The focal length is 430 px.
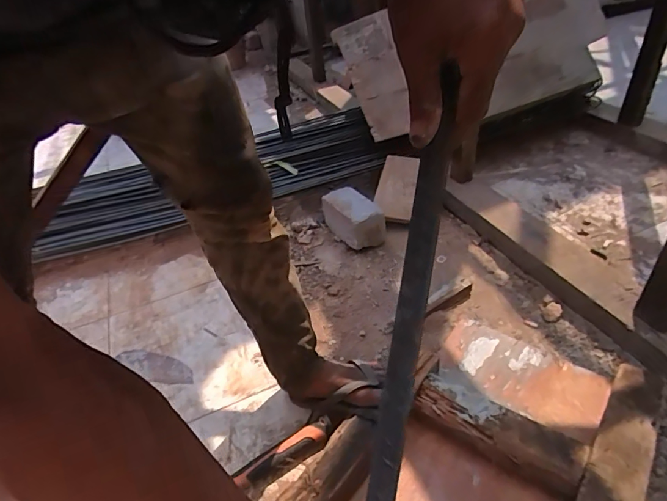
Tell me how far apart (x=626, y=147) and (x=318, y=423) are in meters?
1.27

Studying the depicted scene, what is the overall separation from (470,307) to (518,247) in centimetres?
20.4

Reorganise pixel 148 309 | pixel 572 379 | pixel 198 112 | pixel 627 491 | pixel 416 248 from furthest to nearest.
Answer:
pixel 148 309 → pixel 572 379 → pixel 627 491 → pixel 198 112 → pixel 416 248

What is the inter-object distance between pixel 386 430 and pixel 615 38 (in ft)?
6.77

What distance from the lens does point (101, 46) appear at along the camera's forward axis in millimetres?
416

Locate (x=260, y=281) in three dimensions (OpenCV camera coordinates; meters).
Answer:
(-0.112, 0.048, 0.657)

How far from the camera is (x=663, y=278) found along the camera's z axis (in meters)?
0.75

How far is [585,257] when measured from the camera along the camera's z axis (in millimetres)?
993

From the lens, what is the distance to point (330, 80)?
2154 millimetres

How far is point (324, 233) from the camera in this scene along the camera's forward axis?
1.27m

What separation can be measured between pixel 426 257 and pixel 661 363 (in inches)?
28.79

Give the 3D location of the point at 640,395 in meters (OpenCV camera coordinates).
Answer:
(0.497, 0.235, 0.697)

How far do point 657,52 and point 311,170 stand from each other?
105.0cm

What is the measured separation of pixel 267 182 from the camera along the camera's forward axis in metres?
0.55

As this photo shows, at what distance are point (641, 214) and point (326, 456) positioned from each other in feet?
3.39

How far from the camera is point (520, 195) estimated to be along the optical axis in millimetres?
1288

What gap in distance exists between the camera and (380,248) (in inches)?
47.46

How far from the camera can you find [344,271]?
114.3 cm

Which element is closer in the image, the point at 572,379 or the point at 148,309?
the point at 572,379

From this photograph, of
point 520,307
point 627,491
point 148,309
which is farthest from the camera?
point 148,309

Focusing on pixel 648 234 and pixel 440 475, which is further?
pixel 648 234

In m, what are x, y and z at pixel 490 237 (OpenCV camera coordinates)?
(0.410, -0.033, 1.127)
